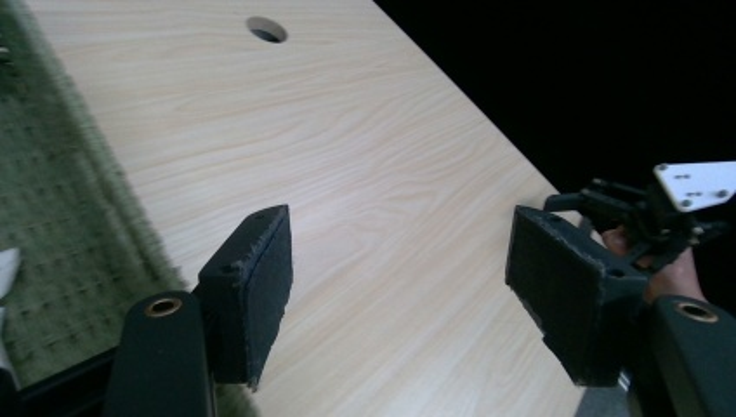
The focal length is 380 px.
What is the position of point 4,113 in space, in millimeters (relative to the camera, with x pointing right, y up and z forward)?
(-247, 64, 254)

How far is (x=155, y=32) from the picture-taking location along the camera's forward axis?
1.205ft

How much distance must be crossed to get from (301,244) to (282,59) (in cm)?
24.0

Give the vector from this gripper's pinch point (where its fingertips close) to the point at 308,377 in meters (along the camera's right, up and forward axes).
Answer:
(-0.050, -0.105, 0.137)

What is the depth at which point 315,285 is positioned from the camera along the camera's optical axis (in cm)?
29.0

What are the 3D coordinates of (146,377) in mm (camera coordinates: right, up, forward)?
(-30, -23, 51)

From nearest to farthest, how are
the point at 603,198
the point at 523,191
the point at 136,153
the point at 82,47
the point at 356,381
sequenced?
the point at 356,381 < the point at 136,153 < the point at 82,47 < the point at 603,198 < the point at 523,191

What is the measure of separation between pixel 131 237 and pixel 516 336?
32.8cm

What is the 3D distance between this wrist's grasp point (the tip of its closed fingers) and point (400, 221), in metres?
0.26

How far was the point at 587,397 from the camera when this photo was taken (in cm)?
34.8

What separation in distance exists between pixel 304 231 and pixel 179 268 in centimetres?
9.8

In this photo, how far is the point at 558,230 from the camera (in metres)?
0.08

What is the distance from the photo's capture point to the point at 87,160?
157 mm

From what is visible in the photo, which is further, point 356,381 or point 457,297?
point 457,297

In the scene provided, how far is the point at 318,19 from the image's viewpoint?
1.695 feet

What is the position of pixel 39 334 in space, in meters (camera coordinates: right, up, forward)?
(-0.176, -0.067, 0.199)

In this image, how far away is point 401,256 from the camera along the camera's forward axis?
0.35 m

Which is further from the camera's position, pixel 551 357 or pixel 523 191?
pixel 523 191

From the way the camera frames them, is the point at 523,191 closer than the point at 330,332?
No

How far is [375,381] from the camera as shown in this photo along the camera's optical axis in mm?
270

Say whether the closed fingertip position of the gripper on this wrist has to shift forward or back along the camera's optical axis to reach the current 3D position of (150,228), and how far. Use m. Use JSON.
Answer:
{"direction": "forward", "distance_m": 0.028}

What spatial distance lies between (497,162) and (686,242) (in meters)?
0.22

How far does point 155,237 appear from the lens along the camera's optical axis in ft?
0.46

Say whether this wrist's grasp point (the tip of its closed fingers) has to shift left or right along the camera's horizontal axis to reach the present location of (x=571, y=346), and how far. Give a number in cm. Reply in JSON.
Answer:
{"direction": "right", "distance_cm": 3.1}

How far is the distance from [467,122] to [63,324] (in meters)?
0.49

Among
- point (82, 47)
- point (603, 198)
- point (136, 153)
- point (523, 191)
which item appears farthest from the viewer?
point (523, 191)

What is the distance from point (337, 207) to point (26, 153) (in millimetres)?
223
